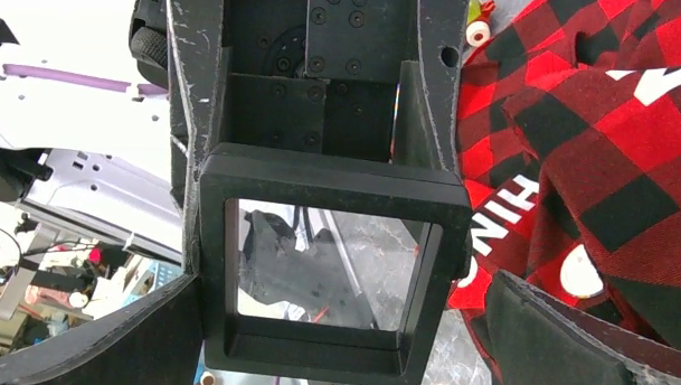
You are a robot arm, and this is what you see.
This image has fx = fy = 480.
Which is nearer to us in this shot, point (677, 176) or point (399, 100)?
point (399, 100)
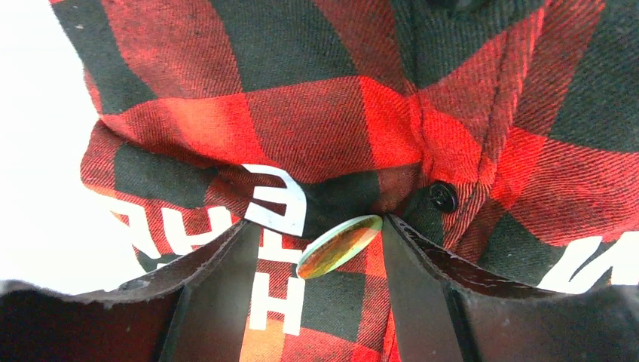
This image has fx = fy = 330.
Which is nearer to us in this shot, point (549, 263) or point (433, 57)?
point (433, 57)
